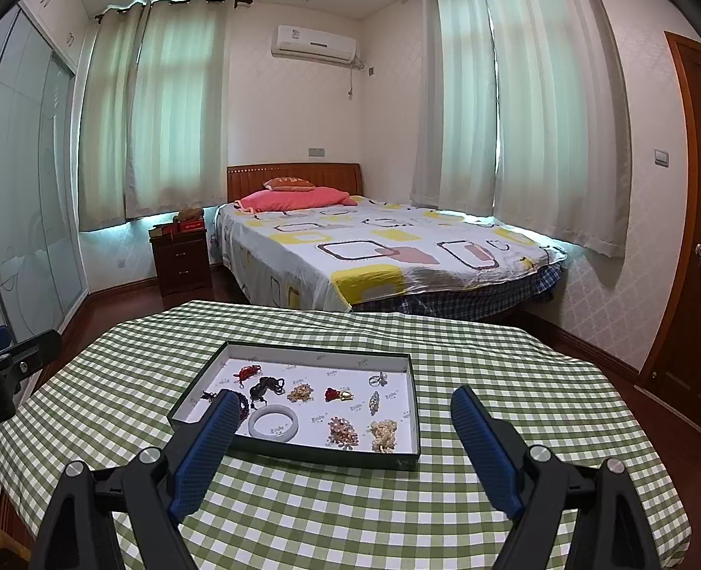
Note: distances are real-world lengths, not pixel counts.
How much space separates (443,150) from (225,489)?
2.225 meters

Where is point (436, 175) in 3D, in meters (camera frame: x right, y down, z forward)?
(0.647, -0.839, 2.110)

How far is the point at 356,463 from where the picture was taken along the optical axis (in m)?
0.307

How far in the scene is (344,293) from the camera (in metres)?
0.770

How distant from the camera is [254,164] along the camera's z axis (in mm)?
2546

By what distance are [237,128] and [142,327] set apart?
7.773 ft

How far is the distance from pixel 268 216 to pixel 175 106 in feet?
4.705

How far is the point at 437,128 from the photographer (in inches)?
78.23

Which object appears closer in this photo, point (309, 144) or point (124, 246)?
point (124, 246)

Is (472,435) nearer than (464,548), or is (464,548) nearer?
(472,435)

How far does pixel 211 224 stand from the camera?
2.393 meters

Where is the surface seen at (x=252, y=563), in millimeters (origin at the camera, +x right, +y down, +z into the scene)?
(-94, 265, 183)

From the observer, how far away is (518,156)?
149.7cm

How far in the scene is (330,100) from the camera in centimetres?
270.7

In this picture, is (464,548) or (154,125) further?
(154,125)

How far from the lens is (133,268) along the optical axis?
2.175 meters

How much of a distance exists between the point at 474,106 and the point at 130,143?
2.574m

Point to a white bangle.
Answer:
(273,422)
